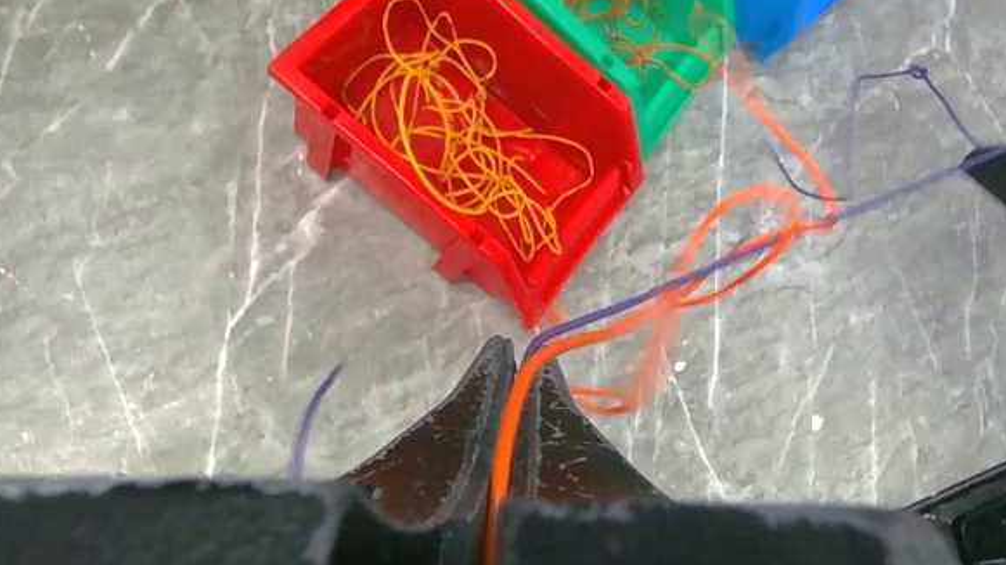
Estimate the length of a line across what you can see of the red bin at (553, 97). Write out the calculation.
Real size ~ 18.2 cm
Edges: (329, 10), (596, 236)
Apparent size = sqrt((596 - 329)**2 + (236 - 10)**2) = 350 px
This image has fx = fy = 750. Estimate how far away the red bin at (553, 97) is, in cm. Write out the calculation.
Depth = focal length * real size / apparent size = 750 * 18.2 / 350 = 39.0 cm
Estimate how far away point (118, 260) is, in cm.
37.0
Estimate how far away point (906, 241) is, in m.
0.553
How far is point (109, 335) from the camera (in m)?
0.362
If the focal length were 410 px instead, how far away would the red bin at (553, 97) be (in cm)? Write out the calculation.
Depth = focal length * real size / apparent size = 410 * 18.2 / 350 = 21.3 cm
